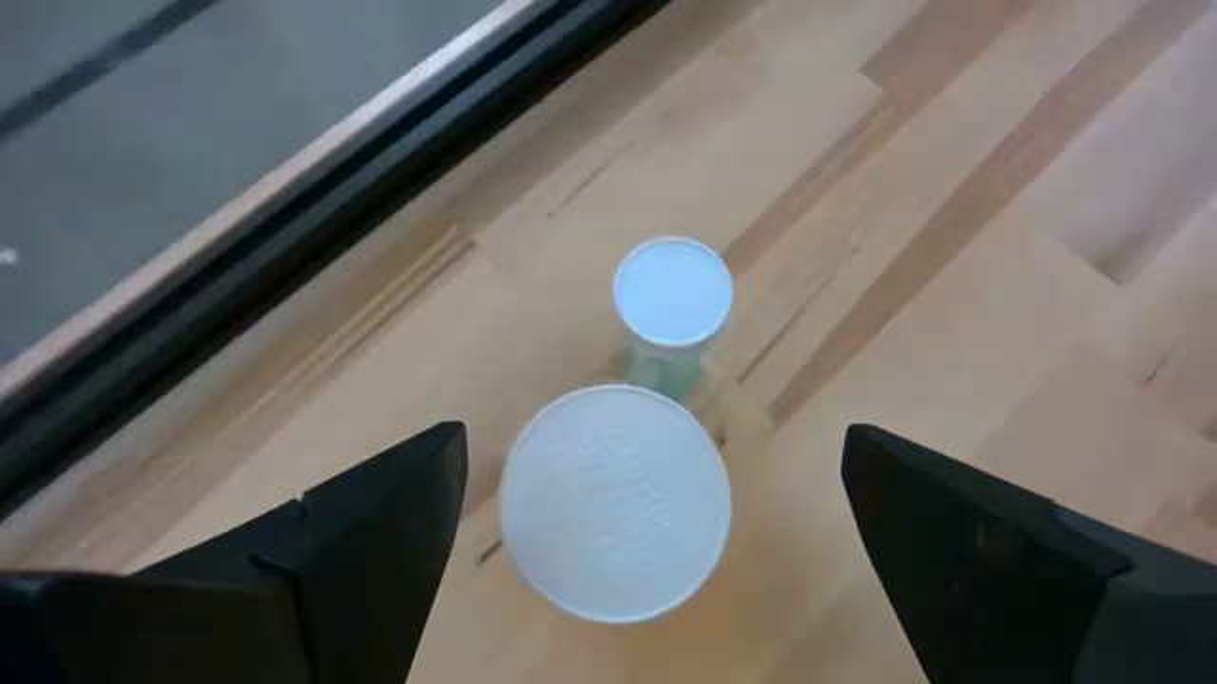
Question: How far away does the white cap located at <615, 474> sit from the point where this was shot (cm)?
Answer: 12 centimeters, roughly.

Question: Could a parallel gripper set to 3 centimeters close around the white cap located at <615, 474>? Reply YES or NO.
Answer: NO

